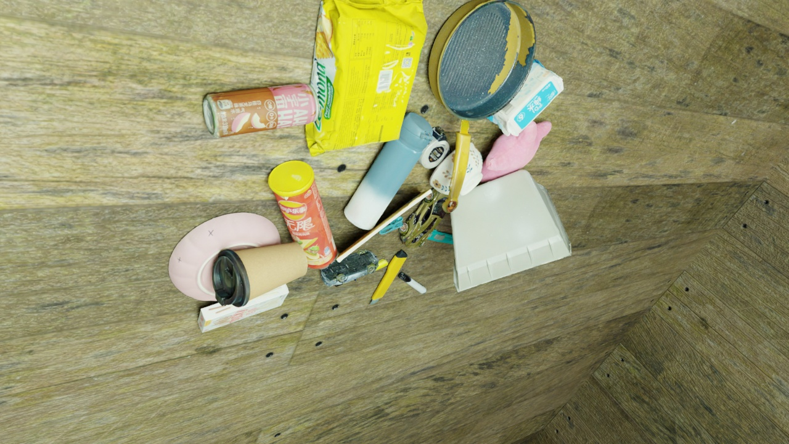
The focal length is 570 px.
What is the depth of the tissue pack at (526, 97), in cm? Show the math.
Edge pixels: (552, 71), (503, 133)
Real size across the line of sight ≈ 14.4 cm
Size in pixels = sqrt((552 - 503)^2 + (133 - 71)^2) = 79 px
Distance = focal length * real size / size in pixels = 570 * 14.4 / 79 = 103.9 cm
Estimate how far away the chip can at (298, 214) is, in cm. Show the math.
Edge pixels: (282, 162), (328, 265)
Real size across the line of sight ≈ 19.0 cm
Size in pixels = sqrt((328 - 282)^2 + (265 - 162)^2) = 113 px
Distance = focal length * real size / size in pixels = 570 * 19.0 / 113 = 95.8 cm
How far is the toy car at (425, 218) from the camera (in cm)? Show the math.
Edge pixels: (445, 196), (403, 244)
Real size across the line of sight ≈ 13.2 cm
Size in pixels = sqrt((445 - 403)^2 + (244 - 196)^2) = 64 px
Distance = focal length * real size / size in pixels = 570 * 13.2 / 64 = 117.6 cm
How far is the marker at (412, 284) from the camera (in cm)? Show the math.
Edge pixels: (398, 273), (425, 292)
Real size across the line of sight ≈ 7.9 cm
Size in pixels = sqrt((425 - 398)^2 + (292 - 273)^2) = 33 px
Distance = focal length * real size / size in pixels = 570 * 7.9 / 33 = 136.5 cm
